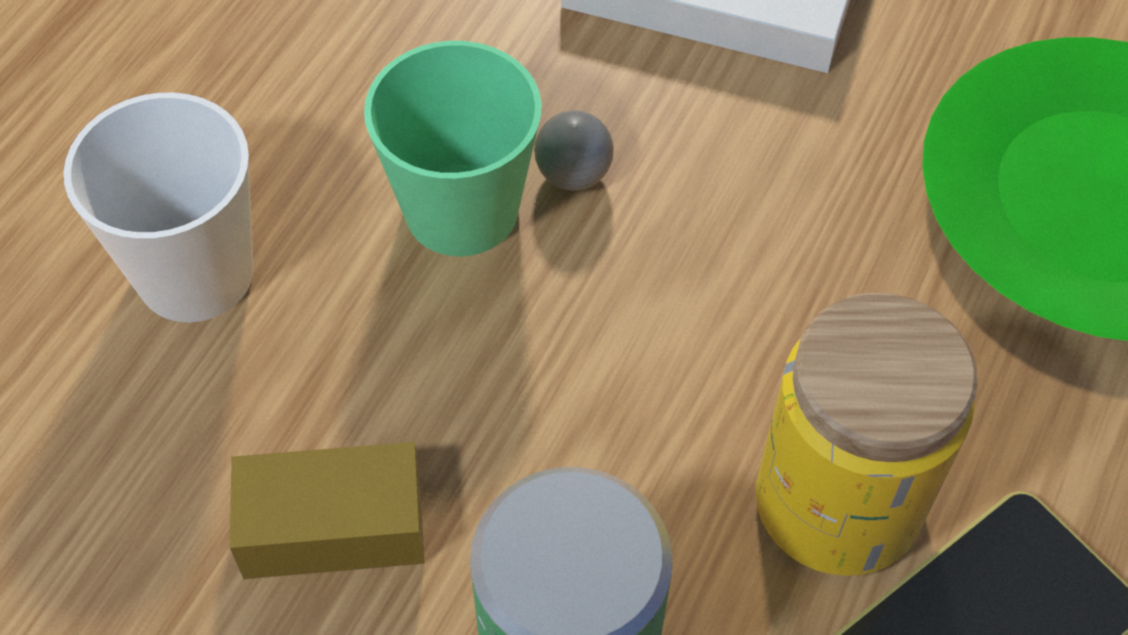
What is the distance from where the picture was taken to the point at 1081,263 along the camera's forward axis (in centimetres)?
76.1

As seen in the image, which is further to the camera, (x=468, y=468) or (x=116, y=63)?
(x=116, y=63)

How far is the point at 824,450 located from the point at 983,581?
0.127m

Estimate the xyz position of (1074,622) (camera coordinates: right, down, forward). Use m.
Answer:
(0.217, 0.129, 0.659)

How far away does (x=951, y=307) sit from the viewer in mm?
752

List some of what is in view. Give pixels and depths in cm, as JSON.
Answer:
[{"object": "jar", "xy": [864, 432], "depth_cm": 57.8}, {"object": "ball", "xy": [574, 150], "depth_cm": 75.6}]

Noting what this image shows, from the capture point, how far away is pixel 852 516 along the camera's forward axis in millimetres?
622

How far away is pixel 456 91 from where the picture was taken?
0.754m

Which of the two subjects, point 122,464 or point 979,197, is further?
point 979,197

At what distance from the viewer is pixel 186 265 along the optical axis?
692mm

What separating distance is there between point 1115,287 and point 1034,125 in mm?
104

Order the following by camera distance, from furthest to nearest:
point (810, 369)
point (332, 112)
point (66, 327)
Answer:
point (332, 112) > point (66, 327) > point (810, 369)

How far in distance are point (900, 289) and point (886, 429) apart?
0.192m

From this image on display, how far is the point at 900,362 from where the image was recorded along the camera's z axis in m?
0.594

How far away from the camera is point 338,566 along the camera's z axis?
674 mm

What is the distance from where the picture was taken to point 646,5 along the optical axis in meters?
0.830

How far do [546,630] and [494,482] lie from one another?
158 millimetres

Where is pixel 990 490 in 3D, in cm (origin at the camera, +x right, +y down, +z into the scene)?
(19.2, 7.8, 70.1)
